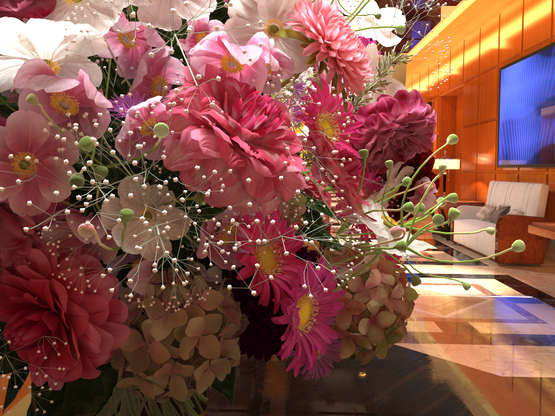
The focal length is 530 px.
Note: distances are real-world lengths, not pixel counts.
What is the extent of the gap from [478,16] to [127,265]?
9.54 metres

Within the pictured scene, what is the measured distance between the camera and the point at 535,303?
4.26ft

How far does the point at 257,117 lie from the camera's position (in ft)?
1.13

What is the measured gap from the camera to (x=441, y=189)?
437 inches

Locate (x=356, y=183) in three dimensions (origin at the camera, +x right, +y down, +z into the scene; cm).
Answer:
(7, -2, 46)

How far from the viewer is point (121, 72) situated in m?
0.43

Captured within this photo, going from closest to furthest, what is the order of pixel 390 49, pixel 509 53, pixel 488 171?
pixel 509 53, pixel 488 171, pixel 390 49

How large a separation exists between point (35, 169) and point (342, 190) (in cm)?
22

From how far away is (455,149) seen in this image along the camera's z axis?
36.0 feet

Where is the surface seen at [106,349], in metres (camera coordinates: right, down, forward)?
(-0.12, 0.10, 0.38)

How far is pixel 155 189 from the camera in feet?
1.25

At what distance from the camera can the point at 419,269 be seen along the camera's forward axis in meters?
5.72

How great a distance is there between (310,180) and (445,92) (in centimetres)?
1057

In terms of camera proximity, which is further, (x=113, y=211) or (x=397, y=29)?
(x=397, y=29)

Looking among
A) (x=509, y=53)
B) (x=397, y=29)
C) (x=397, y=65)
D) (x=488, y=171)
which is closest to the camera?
(x=397, y=29)

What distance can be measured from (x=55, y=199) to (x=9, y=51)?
0.32ft

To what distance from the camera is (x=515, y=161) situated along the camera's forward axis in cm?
710

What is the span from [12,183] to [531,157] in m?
7.17

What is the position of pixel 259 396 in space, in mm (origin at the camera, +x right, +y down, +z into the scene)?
(-25, 265, 755)

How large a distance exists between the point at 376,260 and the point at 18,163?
0.33 meters

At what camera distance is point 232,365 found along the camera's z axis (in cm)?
46

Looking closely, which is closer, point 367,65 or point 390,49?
point 367,65

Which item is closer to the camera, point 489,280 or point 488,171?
point 489,280
